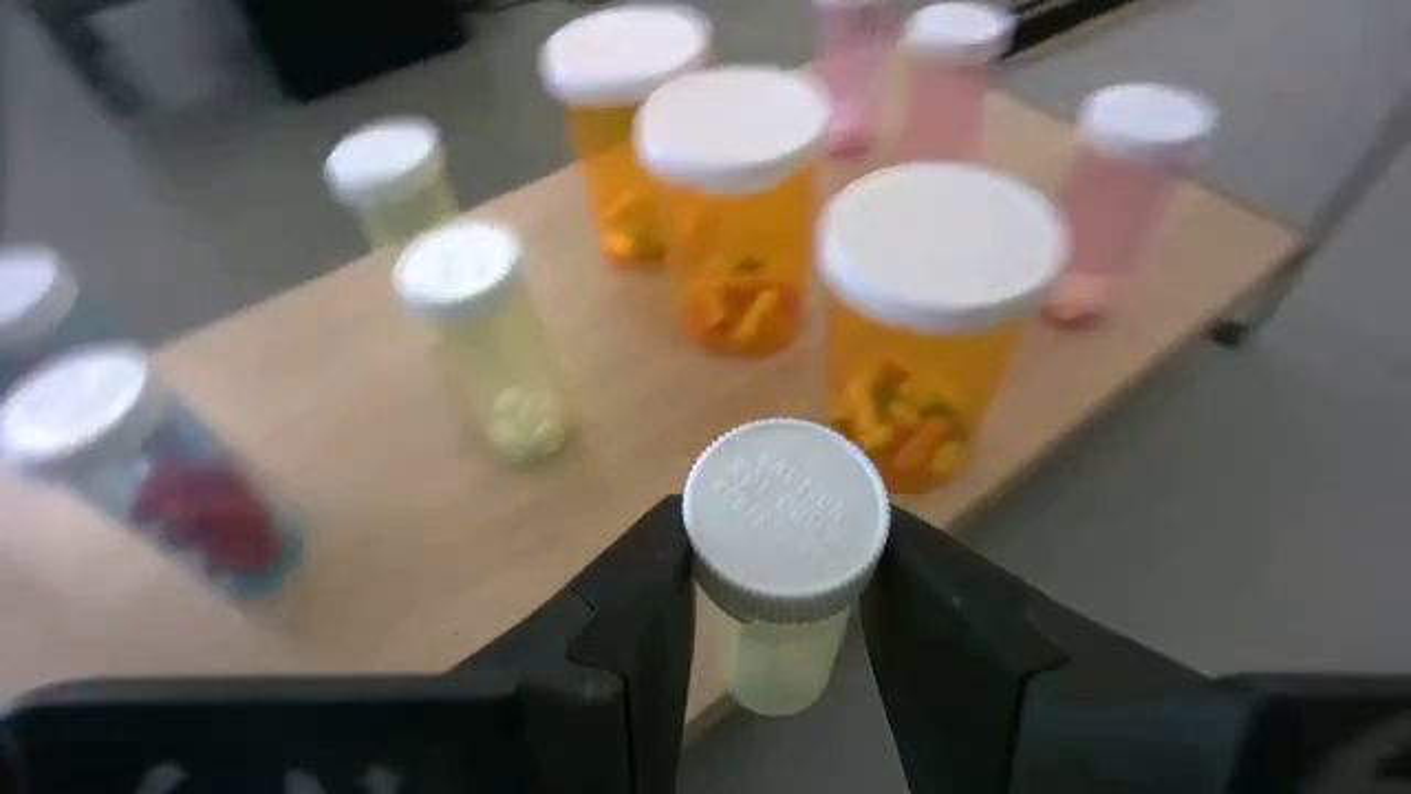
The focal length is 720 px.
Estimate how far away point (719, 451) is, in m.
0.102
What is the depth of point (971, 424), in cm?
16.7
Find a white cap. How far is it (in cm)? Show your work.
Location: (785, 508)
Opposite edges: (787, 420), (787, 620)
Apparent span = 620 − 420 = 200 px
Physical span ≈ 2.8 cm
Depth = focal length × physical span ÷ apparent span = 720 × 2.8 ÷ 200 = 10.1 cm
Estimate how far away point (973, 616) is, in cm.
6.8
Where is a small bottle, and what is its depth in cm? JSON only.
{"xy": [1149, 122], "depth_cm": 17.5}
